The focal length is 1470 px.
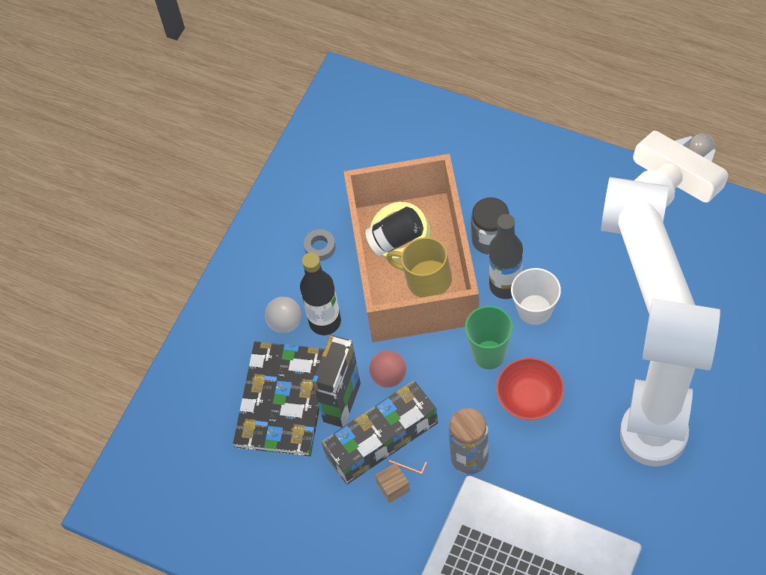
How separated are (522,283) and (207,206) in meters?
1.190

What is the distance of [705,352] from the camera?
206.3cm

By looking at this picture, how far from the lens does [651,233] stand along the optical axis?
7.429ft

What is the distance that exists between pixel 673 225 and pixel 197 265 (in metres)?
1.267

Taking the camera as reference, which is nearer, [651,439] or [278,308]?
[651,439]

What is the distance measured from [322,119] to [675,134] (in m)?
1.093

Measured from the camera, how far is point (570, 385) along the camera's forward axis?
8.596ft

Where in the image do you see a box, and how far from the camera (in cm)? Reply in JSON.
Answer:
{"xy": [380, 432], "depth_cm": 253.1}

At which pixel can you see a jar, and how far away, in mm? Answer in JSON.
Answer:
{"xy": [468, 441], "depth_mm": 2423}

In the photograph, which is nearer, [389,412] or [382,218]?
[389,412]

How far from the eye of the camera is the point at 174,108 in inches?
148.21

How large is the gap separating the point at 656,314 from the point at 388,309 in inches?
24.94

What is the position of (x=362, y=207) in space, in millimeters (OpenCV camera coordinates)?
(-40, -153, 2822)

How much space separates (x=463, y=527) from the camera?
2497mm

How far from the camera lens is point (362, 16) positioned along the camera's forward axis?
12.676 ft

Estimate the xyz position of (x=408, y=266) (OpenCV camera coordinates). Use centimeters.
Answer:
(4.7, -3.9, 269.6)

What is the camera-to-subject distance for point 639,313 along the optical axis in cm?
267.8

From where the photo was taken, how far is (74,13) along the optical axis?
3.935 meters

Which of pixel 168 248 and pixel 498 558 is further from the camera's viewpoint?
pixel 168 248
